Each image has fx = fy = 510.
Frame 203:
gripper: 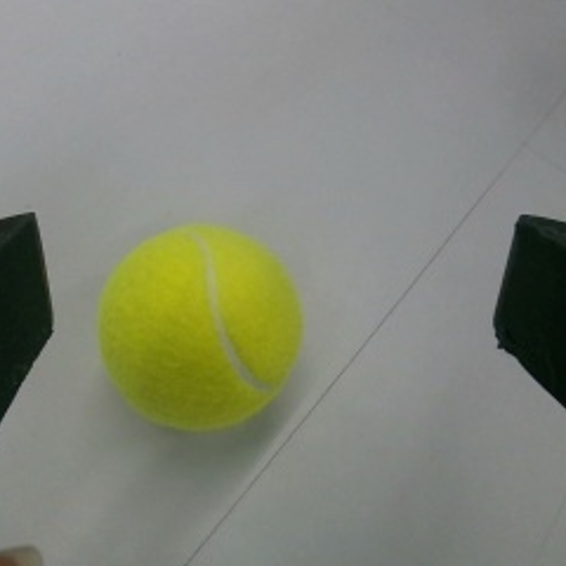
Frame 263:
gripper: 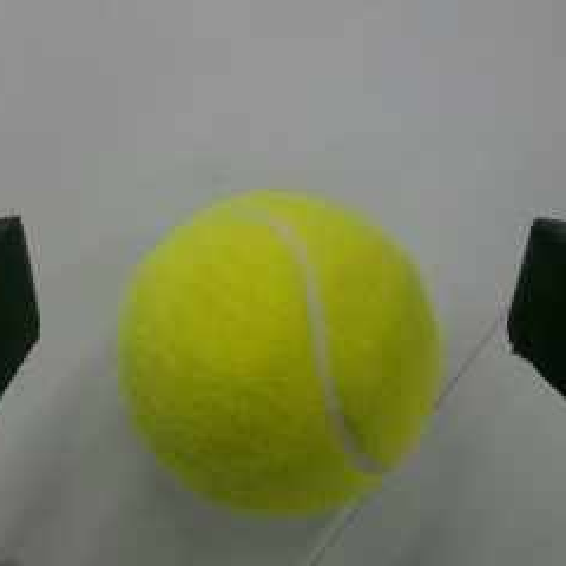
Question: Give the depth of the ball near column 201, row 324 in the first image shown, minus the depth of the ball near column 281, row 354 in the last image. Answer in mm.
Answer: 62 millimeters

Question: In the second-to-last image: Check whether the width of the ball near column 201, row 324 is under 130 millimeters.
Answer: yes

